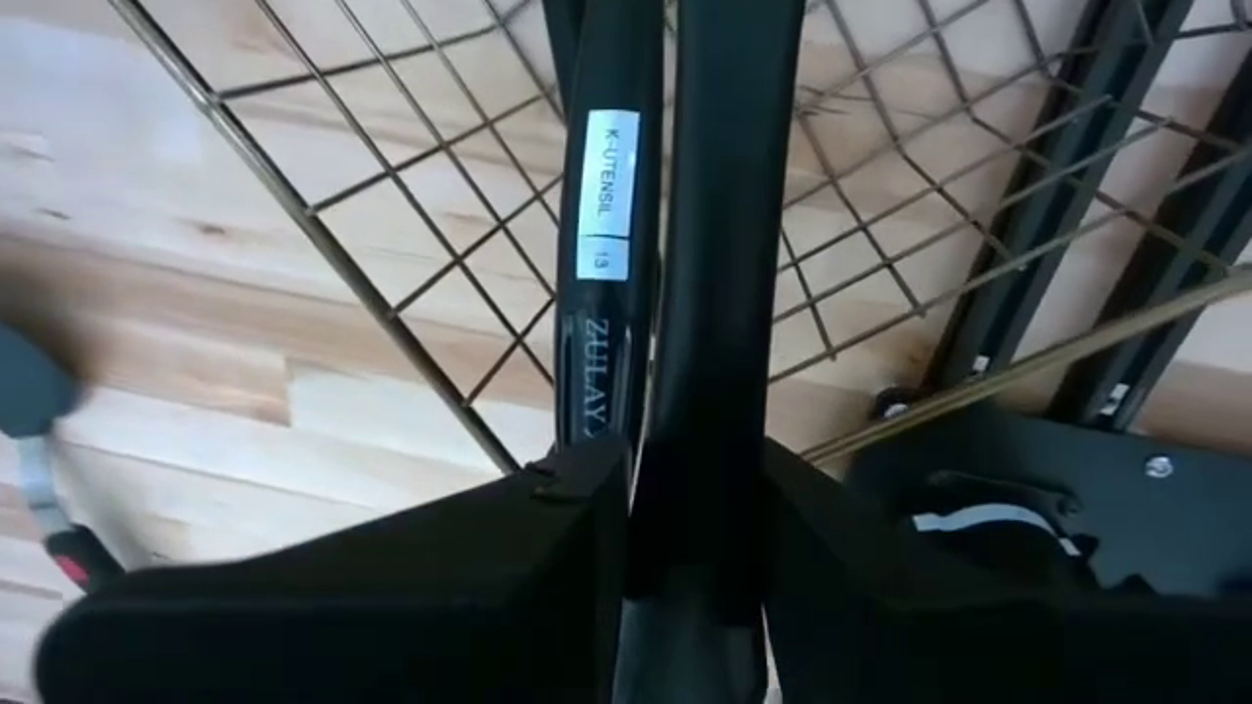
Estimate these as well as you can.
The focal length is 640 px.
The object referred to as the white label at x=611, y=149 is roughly 3.8cm long.
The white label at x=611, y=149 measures 1.2cm across.
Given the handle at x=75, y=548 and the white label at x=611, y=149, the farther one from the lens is the handle.
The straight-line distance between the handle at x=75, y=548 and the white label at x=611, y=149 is 40.5cm.
